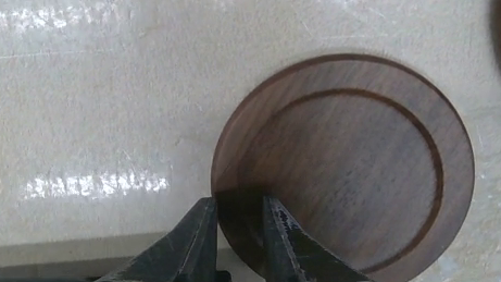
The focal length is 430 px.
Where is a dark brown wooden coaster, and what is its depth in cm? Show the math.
Position in the image: (350, 138)
Opposite edges: (215, 155), (473, 179)
Apparent span = sqrt((473 - 215)**2 + (179 - 155)**2) = 259 px
Real span ~ 9.1 cm
Distance = focal length * real span / apparent span = 430 * 9.1 / 259 = 15.1 cm
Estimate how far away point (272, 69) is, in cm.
14.4
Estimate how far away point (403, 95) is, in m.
0.14
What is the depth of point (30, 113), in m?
0.15
